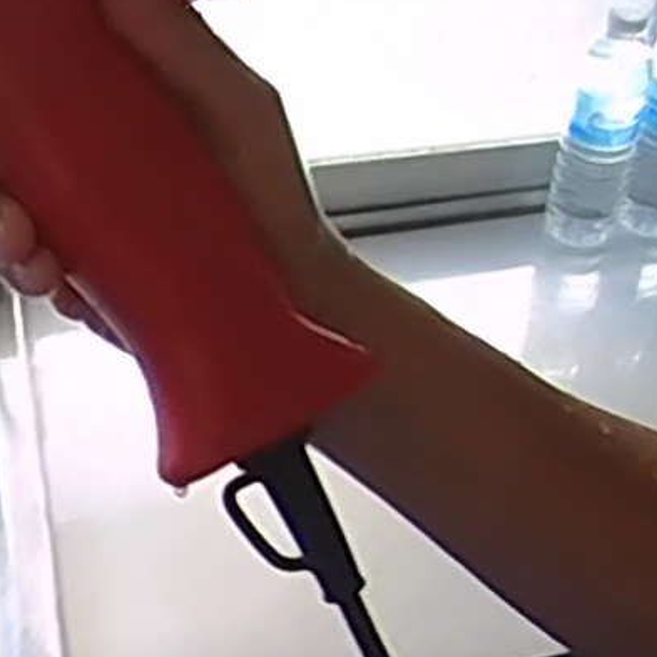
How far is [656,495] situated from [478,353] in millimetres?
73

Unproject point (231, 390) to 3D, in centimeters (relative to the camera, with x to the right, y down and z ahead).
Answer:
(-2.4, 1.5, 28.5)

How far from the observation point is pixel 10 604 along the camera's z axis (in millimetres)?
662

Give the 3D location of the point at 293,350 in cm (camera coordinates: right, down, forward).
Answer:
(-0.9, 0.5, 29.5)

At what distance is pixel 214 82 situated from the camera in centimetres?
29.3

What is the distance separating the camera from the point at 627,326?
0.99 metres

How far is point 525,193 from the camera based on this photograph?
3.271 feet

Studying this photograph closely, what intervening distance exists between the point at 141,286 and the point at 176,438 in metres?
0.04

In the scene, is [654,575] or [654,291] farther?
[654,291]

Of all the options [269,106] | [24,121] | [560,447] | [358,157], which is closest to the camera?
[24,121]

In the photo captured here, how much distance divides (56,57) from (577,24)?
2.247 ft

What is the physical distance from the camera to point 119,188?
27.8 cm

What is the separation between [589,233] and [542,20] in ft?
0.63

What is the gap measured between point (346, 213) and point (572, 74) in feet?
0.70

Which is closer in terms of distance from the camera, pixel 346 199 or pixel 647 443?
pixel 647 443

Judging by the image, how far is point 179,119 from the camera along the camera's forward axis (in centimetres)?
28.7

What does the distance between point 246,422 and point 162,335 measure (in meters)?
0.03

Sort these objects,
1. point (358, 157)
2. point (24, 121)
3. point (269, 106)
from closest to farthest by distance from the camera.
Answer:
point (24, 121) < point (269, 106) < point (358, 157)

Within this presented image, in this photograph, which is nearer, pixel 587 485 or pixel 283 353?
pixel 283 353

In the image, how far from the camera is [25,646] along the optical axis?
645mm

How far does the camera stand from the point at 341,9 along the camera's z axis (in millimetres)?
866

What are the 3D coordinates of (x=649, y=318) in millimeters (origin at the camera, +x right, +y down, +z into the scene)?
(271, -8, 975)

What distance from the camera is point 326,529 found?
0.30 meters
